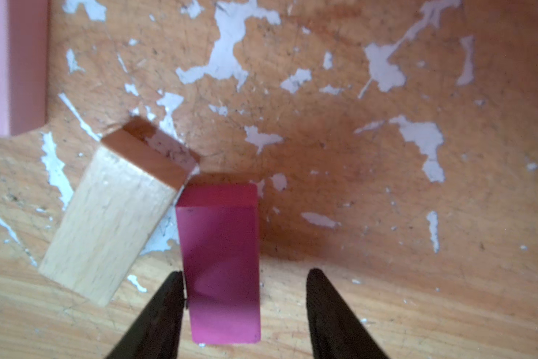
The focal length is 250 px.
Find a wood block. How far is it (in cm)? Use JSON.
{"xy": [131, 184], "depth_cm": 8.2}
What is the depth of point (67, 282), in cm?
9.5
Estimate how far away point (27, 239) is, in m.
0.108
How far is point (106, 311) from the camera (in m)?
0.120
